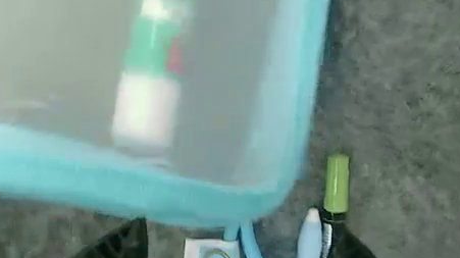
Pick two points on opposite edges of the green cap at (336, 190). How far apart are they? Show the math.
Physical span ≈ 2.6 cm
Edge pixels: (336, 154), (336, 212)
Apparent span = 212 - 154 = 58 px
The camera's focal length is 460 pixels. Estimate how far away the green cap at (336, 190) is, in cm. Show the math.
Distance from the camera = focal length · physical span / apparent span = 460 · 2.6 / 58 = 20.6 cm
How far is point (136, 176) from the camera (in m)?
0.16
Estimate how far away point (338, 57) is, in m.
0.20
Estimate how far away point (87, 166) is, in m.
0.15
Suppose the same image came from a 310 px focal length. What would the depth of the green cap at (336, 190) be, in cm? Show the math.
Distance from the camera = focal length · physical span / apparent span = 310 · 2.6 / 58 = 13.9 cm
